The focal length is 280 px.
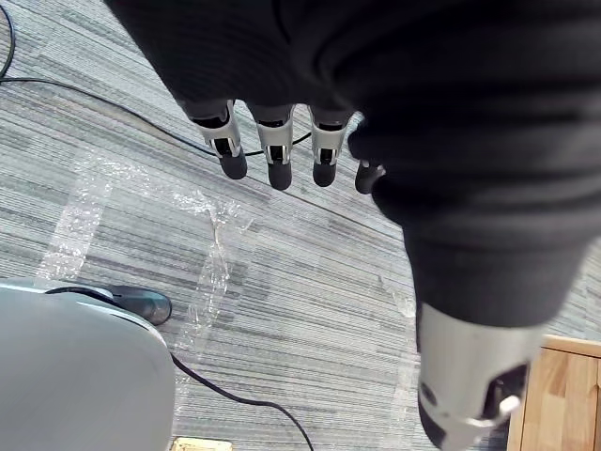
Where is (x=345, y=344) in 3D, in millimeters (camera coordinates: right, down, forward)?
(94, 283, 724)

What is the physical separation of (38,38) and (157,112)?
0.232m

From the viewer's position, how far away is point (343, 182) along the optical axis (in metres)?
0.756

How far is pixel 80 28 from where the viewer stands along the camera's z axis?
1.746ft

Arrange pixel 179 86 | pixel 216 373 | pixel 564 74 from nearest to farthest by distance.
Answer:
1. pixel 564 74
2. pixel 179 86
3. pixel 216 373

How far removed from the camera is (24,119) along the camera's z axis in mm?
486

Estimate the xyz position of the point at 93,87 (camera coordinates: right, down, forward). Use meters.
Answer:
(-0.413, -0.282, 0.534)

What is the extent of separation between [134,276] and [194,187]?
21.1 cm

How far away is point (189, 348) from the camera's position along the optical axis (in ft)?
1.863

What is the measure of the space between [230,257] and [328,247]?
0.247 meters

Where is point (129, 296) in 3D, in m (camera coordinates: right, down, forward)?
(-0.297, 0.102, 0.463)

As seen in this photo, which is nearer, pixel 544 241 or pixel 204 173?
pixel 544 241

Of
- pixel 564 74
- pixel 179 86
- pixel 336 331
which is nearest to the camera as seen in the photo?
pixel 564 74

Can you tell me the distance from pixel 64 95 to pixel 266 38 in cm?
66.8

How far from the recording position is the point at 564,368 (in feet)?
2.430

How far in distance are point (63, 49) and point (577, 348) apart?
1353 millimetres

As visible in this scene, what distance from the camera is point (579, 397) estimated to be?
2.282ft

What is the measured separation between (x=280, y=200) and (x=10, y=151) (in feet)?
1.618

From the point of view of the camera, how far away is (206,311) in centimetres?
58.7

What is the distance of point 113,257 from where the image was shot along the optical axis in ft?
1.726

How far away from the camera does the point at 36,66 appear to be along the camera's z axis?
1.643ft

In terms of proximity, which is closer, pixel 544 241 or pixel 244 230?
pixel 544 241

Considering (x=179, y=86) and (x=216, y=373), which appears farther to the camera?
(x=216, y=373)
